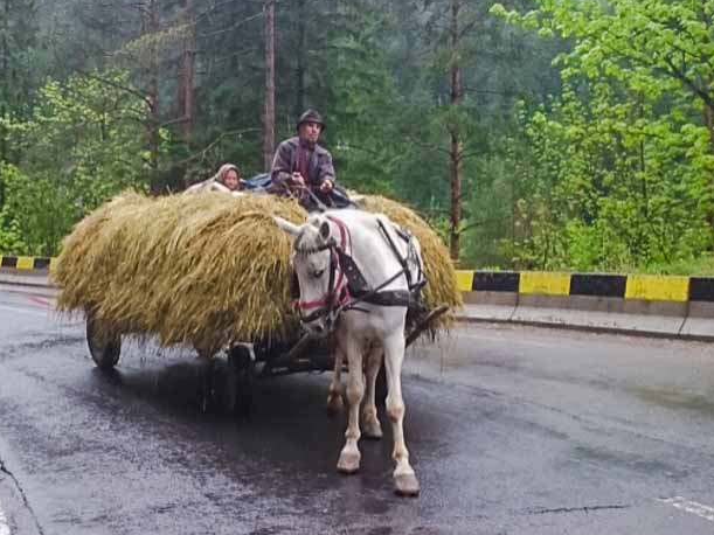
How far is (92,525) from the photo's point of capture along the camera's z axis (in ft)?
18.8

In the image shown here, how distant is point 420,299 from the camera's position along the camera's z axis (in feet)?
25.9

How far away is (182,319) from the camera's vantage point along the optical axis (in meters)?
7.99

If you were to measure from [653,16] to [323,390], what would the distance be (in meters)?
9.28

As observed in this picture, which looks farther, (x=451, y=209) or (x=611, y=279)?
(x=451, y=209)

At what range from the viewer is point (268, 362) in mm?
8372

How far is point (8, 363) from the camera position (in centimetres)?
1150

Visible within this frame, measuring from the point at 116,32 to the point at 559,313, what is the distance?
27038mm

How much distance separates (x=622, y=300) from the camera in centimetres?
1385

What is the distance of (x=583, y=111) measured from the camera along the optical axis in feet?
68.8

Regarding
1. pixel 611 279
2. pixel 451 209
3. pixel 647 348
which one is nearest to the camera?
pixel 647 348

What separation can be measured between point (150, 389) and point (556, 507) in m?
5.19

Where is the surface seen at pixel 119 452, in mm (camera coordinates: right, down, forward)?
(-1744, 1360, 7378)

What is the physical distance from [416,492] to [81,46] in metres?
35.1

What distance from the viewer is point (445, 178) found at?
3738 centimetres

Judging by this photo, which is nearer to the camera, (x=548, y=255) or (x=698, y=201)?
(x=698, y=201)

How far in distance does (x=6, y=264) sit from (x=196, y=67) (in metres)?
8.92

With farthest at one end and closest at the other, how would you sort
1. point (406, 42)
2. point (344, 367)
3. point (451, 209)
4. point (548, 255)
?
point (406, 42) → point (451, 209) → point (548, 255) → point (344, 367)

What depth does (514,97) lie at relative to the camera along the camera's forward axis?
29.4 meters

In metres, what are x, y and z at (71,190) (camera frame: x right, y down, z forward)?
(-8.76, -2.35, 30.59)

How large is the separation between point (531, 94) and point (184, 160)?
10.4 metres

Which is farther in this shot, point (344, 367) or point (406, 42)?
point (406, 42)

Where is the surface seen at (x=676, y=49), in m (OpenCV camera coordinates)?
(5.04, -3.44, 15.58)
